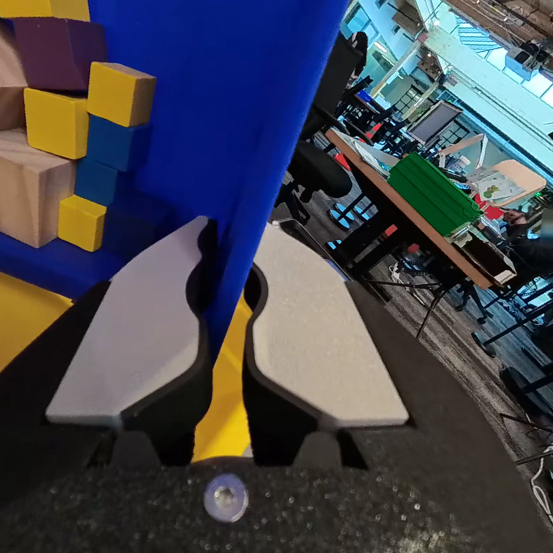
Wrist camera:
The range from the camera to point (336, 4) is 2.5 inches.
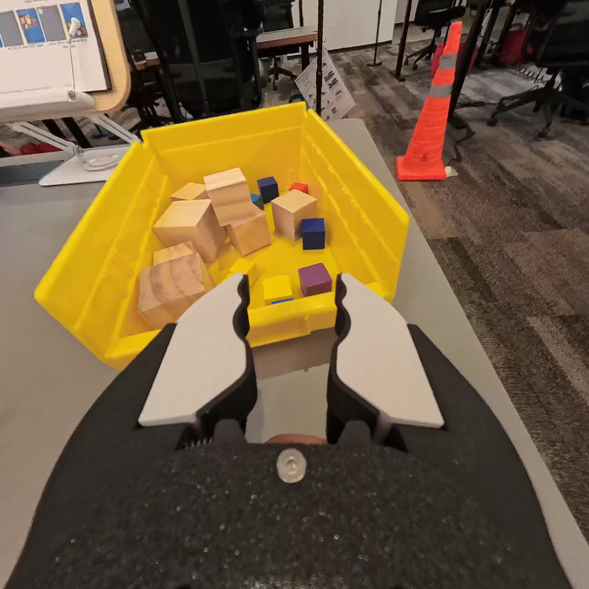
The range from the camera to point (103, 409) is 2.5 inches.
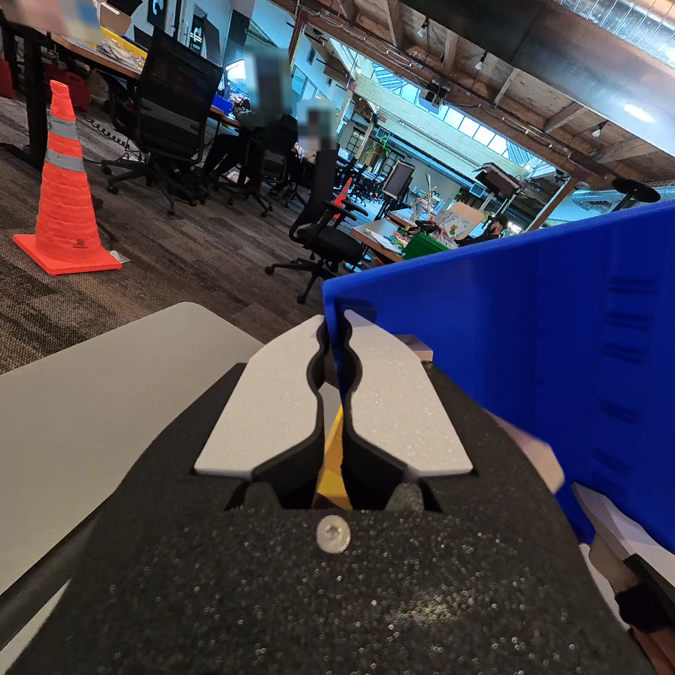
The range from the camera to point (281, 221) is 136.4 inches.
